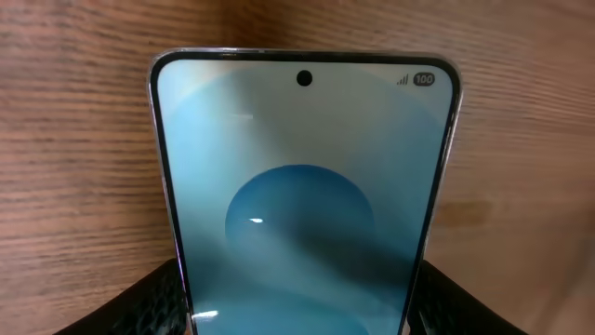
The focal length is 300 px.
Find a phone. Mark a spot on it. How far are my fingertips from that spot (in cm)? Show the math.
Where the fingertips would meet: pixel (295, 275), depth ≈ 9.5 cm
Phone: pixel (304, 134), depth ≈ 6.9 cm
Ahead = object depth - fingertip depth = 6.9 - 9.5 = -2.6 cm
Right of the fingertips ≈ 0.2 cm
Down from the fingertips ≈ -4.1 cm
Distance = √(ahead² + right² + down²) = √((-2.6)² + 0.2² + (-4.1)²) = 4.9 cm
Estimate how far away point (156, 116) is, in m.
0.067
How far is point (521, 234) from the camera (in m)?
0.203
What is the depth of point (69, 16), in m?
0.068
